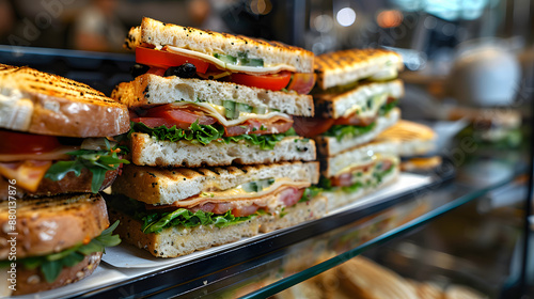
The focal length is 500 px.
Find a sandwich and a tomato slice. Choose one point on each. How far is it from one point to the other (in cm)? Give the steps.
Sandwich: pixel (208, 204), depth ~ 30.2 cm
Tomato slice: pixel (168, 59), depth ~ 29.2 cm
Offset in the image plane ~ 8.9 cm
Depth offset = 30.2 - 29.2 = 1.0 cm
Straight-line distance = sqrt(offset in the image plane**2 + depth offset**2) = sqrt(8.9**2 + 1.0**2) = 9.0 cm
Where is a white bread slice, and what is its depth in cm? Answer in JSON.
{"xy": [202, 181], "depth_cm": 30.1}
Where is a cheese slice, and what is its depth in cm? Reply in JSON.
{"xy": [233, 65], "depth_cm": 31.2}
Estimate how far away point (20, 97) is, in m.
0.225
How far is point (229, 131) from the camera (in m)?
0.313
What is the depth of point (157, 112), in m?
0.296
